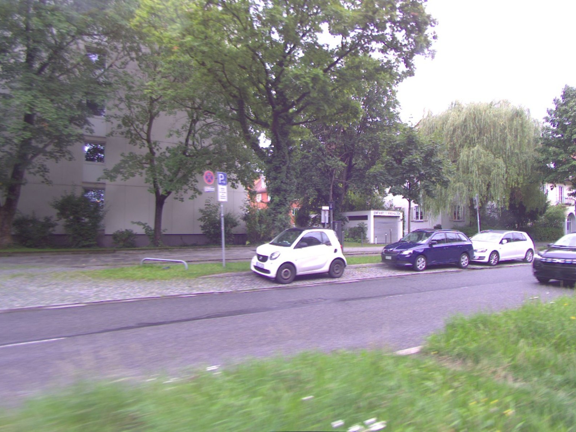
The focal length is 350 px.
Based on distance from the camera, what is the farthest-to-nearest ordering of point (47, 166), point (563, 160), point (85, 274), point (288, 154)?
point (563, 160)
point (47, 166)
point (288, 154)
point (85, 274)

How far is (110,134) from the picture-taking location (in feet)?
67.0

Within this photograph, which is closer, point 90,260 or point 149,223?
point 90,260

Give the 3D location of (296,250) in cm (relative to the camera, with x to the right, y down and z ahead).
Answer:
(28, 97, 1044)

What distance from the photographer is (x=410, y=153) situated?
595 inches

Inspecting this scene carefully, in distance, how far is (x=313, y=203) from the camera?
33.0 metres

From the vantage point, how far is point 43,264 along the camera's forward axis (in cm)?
1230

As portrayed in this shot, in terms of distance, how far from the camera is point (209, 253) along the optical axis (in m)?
16.0

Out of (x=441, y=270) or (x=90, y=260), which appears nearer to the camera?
(x=441, y=270)

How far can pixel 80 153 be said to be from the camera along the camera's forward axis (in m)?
21.1

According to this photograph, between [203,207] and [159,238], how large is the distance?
371cm

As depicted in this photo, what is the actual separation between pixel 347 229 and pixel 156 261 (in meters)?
20.0

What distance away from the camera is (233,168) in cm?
2029

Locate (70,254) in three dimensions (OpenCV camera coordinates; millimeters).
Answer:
(-8892, 1527, 15155)

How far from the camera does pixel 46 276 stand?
1031 centimetres

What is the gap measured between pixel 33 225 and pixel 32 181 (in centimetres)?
351

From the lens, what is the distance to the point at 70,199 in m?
18.1

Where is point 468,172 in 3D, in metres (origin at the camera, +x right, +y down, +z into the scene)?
(13.97, -3.22, 26.54)

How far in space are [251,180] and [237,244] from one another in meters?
3.50

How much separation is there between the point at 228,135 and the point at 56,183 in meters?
10.5

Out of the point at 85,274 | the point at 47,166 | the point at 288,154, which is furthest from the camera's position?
the point at 47,166

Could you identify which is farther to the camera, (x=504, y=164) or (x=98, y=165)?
(x=504, y=164)

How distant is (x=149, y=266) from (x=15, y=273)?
3.48 meters
